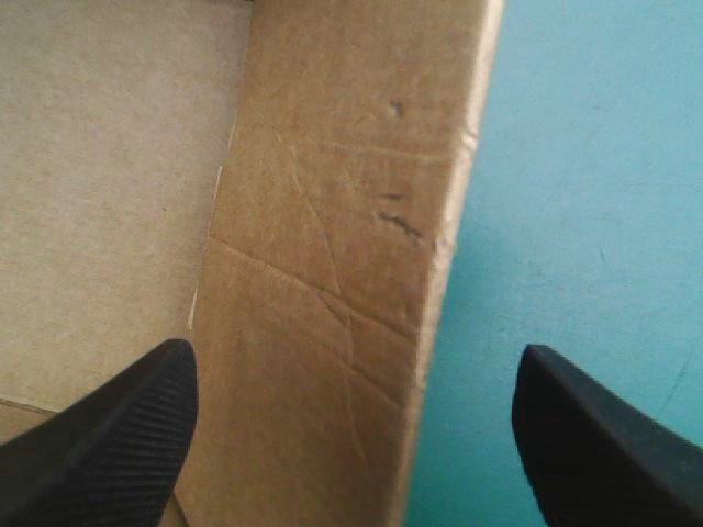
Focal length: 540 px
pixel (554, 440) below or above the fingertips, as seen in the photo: below
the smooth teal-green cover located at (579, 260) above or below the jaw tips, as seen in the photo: above
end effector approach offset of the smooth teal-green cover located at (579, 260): 83mm
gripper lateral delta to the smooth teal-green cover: right 83mm
